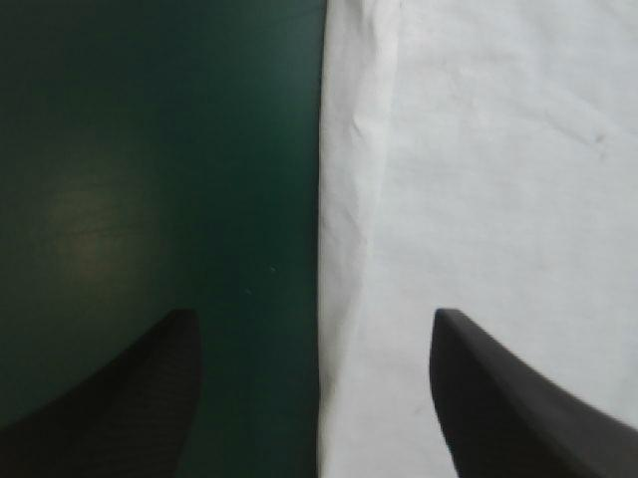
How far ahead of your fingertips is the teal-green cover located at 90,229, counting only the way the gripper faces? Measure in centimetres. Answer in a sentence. The teal-green cover located at 90,229 lies ahead of the gripper tips, along the gripper axis, by 8.1cm.
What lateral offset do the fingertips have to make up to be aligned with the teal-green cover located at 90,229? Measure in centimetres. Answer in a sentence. Centering the tool tip on the teal-green cover located at 90,229 calls for a sideways translation of 8.9cm to the left.
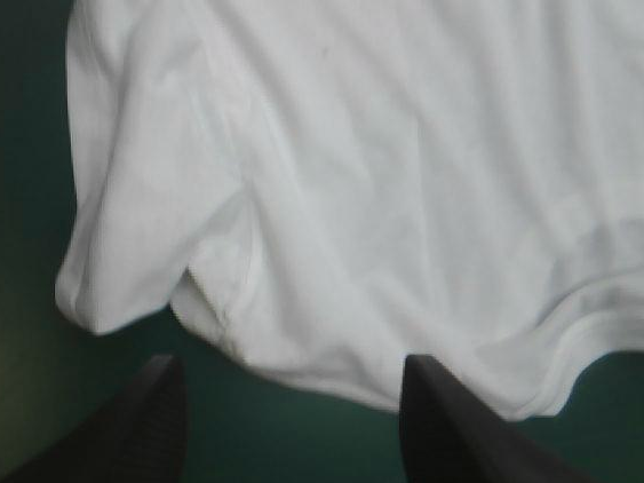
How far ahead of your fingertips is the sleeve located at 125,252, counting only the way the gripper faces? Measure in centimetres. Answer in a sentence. The sleeve located at 125,252 lies ahead of the gripper tips, along the gripper axis, by 13.9cm.
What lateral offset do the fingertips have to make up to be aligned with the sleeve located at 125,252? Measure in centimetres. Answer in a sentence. Centering the tool tip on the sleeve located at 125,252 calls for a sideways translation of 7.6cm to the left.
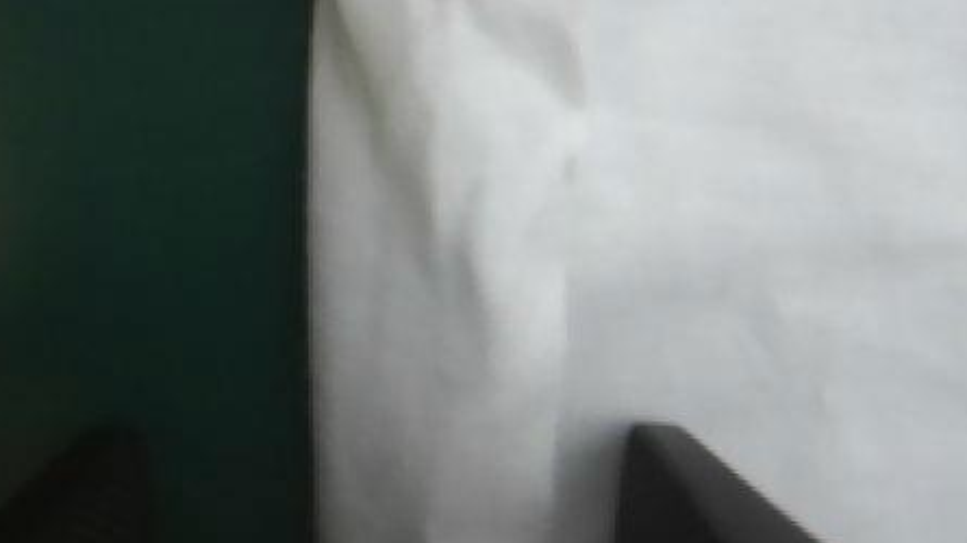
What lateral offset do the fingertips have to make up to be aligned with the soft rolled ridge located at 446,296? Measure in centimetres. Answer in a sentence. Centering the tool tip on the soft rolled ridge located at 446,296 calls for a sideways translation of 0.5cm to the right.
